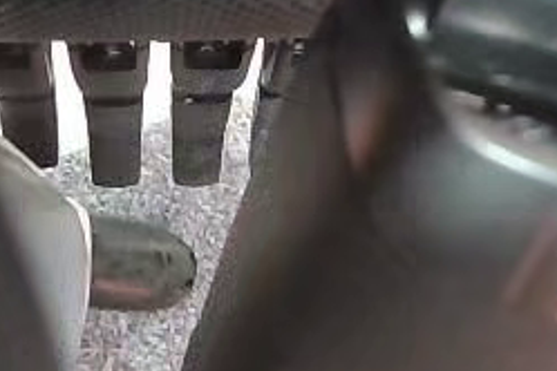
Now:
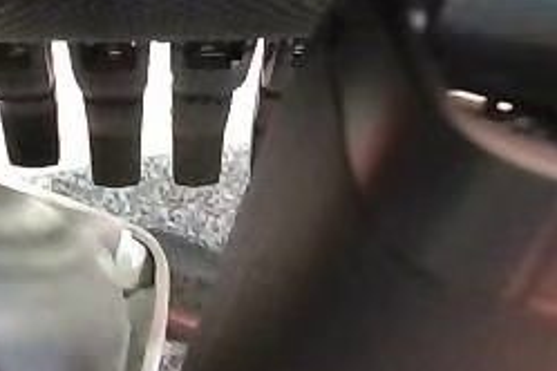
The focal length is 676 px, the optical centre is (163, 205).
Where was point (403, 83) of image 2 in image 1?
on the gripper
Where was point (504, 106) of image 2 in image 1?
on the gripper
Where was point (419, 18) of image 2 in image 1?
on the gripper
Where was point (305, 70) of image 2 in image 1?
on the gripper
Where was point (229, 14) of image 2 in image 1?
on the gripper
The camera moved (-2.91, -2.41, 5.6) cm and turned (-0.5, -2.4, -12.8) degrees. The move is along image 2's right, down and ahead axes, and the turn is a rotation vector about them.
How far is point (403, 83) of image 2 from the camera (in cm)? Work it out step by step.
In image 1: it moves with the camera, so can't triangulate
Estimated depth ≈ 5.4 cm
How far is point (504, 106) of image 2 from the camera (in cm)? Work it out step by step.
In image 1: it moves with the camera, so can't triangulate
Estimated depth ≈ 5.8 cm
